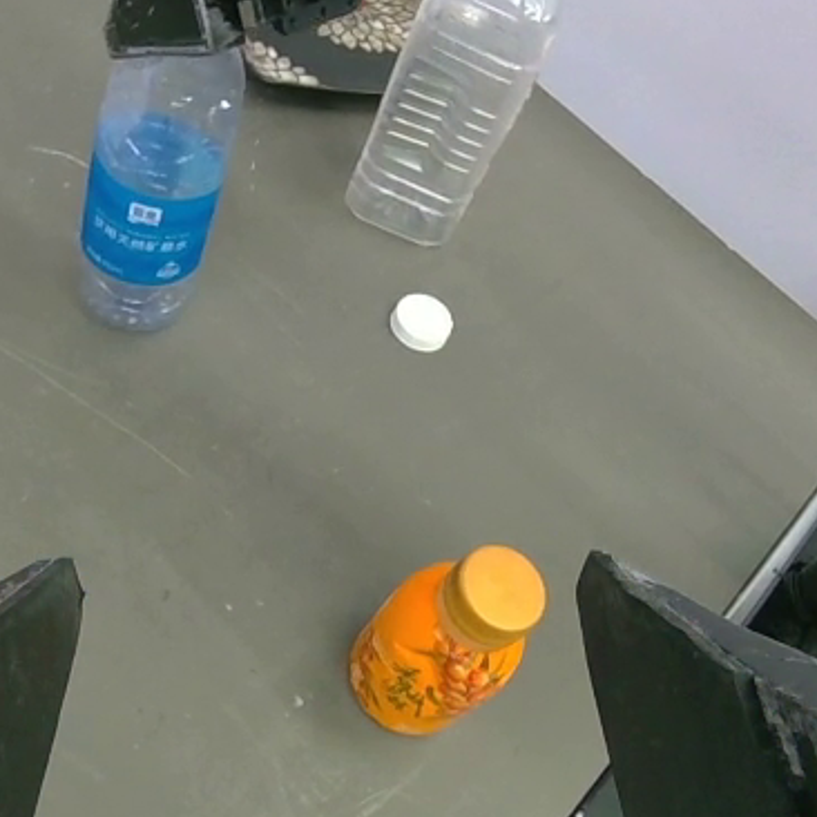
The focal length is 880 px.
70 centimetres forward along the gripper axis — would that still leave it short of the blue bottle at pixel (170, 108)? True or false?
false
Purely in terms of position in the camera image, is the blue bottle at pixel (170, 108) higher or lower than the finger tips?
higher
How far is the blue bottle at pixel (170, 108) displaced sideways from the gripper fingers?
left 7.2 centimetres
